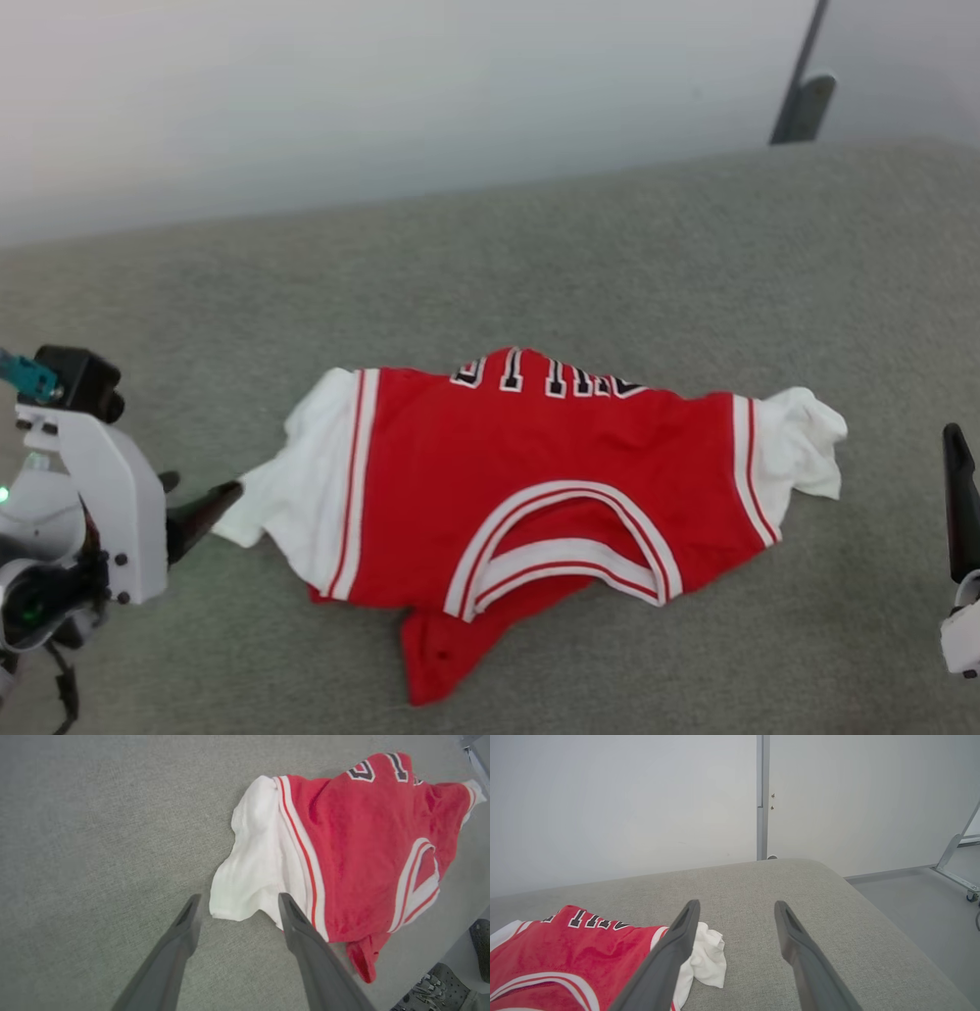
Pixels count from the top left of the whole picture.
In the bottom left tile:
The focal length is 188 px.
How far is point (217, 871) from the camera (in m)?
0.164
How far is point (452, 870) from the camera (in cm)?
27.0
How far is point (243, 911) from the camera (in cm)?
15.8
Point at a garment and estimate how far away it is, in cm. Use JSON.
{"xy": [363, 849], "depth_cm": 16.8}
